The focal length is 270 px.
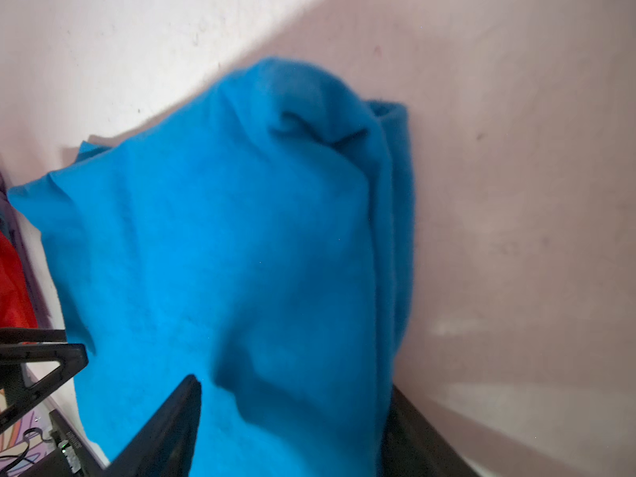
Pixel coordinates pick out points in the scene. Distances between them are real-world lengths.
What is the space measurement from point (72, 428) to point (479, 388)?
1.912ft

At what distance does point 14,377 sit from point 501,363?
1.036 feet

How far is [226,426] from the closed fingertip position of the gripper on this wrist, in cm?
3.8

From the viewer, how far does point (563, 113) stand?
6.2 centimetres

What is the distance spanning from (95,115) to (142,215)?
0.284 ft

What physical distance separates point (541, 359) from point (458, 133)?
0.190 ft

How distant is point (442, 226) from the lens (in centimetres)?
7.8

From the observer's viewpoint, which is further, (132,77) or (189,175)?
(132,77)

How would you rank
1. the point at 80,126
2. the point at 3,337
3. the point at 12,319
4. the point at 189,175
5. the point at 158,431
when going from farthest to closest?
the point at 12,319 → the point at 3,337 → the point at 80,126 → the point at 189,175 → the point at 158,431

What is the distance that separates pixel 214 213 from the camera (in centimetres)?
8.4

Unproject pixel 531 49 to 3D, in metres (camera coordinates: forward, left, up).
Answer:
(0.061, -0.043, 0.036)

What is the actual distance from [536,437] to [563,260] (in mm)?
48

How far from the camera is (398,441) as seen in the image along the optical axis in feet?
0.25

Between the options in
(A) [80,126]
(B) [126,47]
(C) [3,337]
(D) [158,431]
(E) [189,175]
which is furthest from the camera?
(C) [3,337]

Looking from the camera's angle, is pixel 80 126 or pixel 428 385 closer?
pixel 428 385

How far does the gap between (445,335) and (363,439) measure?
0.04 m

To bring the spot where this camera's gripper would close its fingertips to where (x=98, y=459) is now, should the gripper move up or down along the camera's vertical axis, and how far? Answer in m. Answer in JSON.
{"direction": "down", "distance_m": 0.243}

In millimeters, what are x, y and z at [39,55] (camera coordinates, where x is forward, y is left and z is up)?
(164, 197, 122)

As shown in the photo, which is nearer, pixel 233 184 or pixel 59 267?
pixel 233 184

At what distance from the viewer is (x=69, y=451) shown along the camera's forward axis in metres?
0.36

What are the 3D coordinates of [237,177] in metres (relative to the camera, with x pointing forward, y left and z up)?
(0.077, 0.024, 0.017)

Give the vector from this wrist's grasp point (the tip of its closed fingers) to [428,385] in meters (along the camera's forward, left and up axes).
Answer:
(-0.001, -0.049, 0.005)

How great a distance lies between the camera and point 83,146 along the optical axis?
14.1 centimetres

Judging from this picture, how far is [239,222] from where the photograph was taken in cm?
8.1

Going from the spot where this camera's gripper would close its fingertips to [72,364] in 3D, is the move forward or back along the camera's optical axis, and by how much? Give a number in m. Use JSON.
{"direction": "forward", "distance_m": 0.072}

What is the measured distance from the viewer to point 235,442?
0.356ft

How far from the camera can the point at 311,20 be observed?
7.6 centimetres
